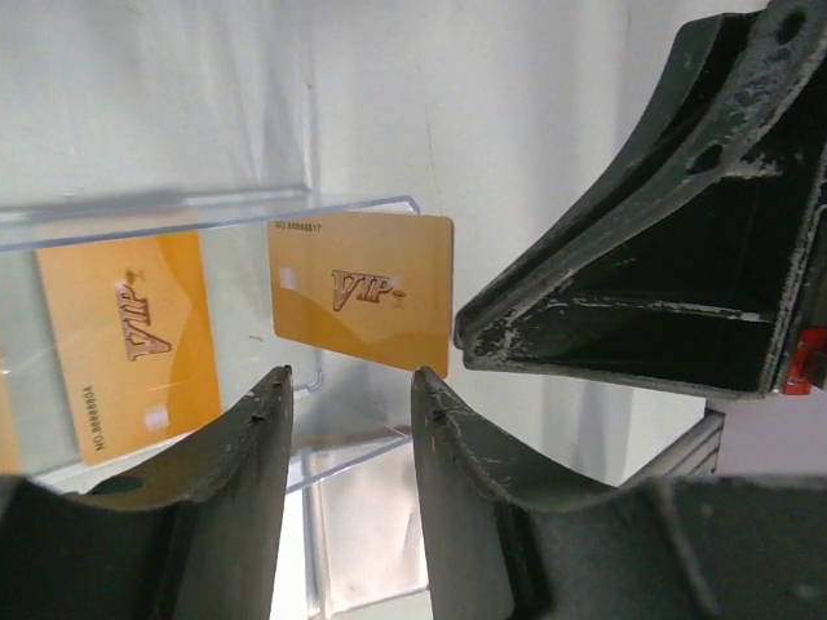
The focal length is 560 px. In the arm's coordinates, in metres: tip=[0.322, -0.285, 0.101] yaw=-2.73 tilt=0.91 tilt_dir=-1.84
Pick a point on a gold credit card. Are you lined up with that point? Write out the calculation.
Gold credit card: at (358, 264)
Going straight down, the gripper lands at: (205, 321)
Error right in the image ≈ 0.028 m
Error up in the image ≈ 0.026 m
Image right, in the arm's axes = (cos(yaw), sin(yaw)) = (cos(-2.73), sin(-2.73)) = (-0.916, -0.400)
Image up, in the arm's axes = (-sin(yaw), cos(yaw)) = (0.400, -0.916)
Move = error right × image right + error up × image up = 0.028 × (-0.916, -0.400) + 0.026 × (0.400, -0.916) = (-0.015, -0.035) m
New position = tip + move = (0.322, -0.285) + (-0.015, -0.035) = (0.307, -0.320) m
Length of the move = √((-0.015)² + (-0.035)²) = 0.038 m
Lined up (within 0.02 m)? 0.038 ≥ 0.02, so no
